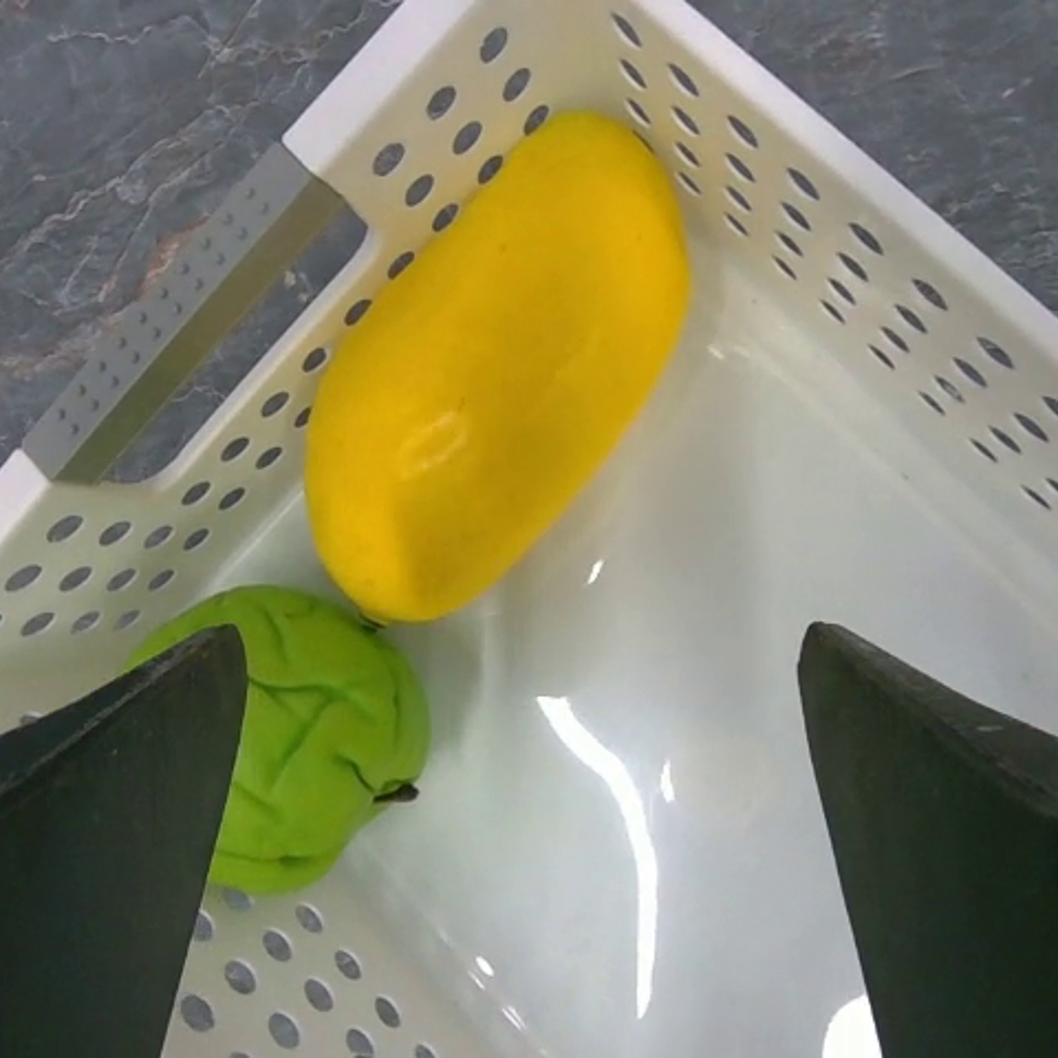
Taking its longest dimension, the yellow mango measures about 111 mm.
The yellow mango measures 59 mm across.
